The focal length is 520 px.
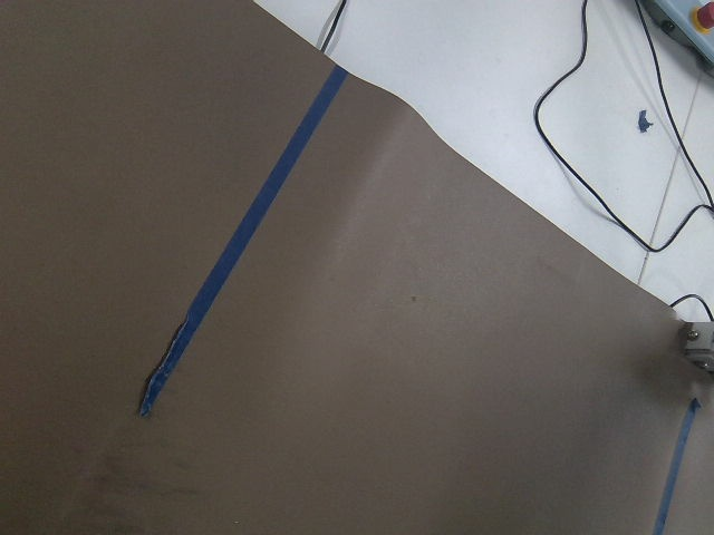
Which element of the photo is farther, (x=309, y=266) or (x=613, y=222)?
(x=613, y=222)

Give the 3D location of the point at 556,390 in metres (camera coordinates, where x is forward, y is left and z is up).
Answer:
(0.393, -0.150, -0.091)

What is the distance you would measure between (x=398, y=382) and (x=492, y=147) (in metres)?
0.297

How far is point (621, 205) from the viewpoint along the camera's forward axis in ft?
1.953

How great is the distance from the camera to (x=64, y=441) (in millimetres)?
268

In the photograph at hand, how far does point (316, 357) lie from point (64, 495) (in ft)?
0.495

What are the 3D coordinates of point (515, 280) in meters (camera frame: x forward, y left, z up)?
(0.391, -0.119, -0.007)

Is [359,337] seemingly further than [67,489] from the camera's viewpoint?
Yes

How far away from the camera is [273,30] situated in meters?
0.342

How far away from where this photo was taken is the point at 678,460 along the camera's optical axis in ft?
1.419

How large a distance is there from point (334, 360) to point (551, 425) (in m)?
0.179

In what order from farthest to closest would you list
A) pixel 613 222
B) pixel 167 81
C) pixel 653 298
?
pixel 613 222 → pixel 653 298 → pixel 167 81

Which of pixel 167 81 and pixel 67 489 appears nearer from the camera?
pixel 67 489

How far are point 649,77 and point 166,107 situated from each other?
1.981ft

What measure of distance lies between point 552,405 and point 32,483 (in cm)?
33.6

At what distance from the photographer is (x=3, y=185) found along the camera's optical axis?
0.893 feet

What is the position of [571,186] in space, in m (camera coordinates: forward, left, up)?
(0.569, -0.235, 0.092)

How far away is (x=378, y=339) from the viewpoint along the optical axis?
1.124ft

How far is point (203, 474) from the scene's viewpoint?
291 mm

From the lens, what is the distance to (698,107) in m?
0.677

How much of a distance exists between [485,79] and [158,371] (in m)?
0.436

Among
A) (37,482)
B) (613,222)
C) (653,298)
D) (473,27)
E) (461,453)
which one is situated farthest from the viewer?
(613,222)

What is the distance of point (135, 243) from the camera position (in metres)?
0.293
